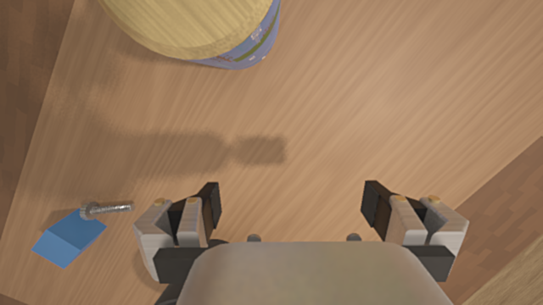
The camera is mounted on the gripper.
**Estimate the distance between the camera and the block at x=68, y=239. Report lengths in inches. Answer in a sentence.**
It's about 8.2 inches away.

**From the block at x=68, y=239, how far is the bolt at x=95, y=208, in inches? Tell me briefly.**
Estimated: 1.3 inches.

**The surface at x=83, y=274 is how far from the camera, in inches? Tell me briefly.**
10.6 inches, roughly.

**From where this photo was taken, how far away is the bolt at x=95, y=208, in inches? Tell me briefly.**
Looks like 8.7 inches.

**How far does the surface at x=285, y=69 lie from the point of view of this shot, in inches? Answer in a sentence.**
Its depth is about 7.2 inches.

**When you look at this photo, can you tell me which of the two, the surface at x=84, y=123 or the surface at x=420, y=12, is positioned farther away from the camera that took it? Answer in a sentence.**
That would be the surface at x=84, y=123.

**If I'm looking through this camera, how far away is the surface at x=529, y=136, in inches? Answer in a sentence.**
I'd say 7.9 inches.

